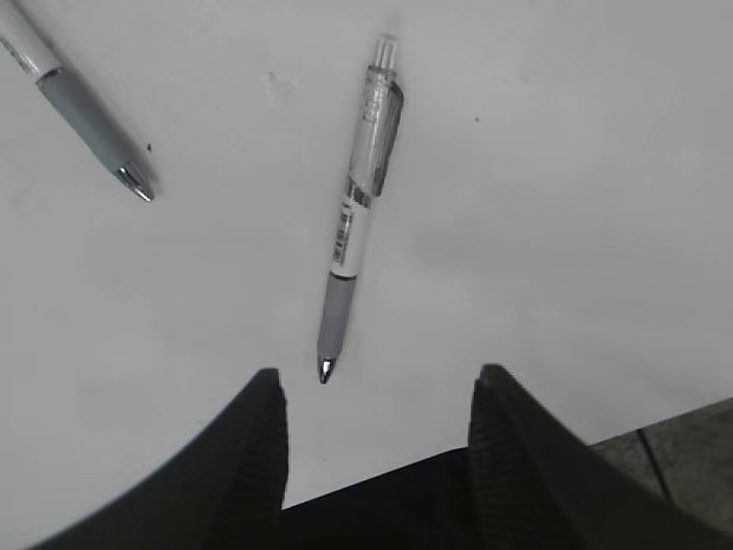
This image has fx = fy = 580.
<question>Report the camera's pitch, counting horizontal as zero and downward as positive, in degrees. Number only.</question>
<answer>66</answer>
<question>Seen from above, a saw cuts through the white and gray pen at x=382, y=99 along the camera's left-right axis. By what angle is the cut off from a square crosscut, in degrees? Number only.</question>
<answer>10</answer>
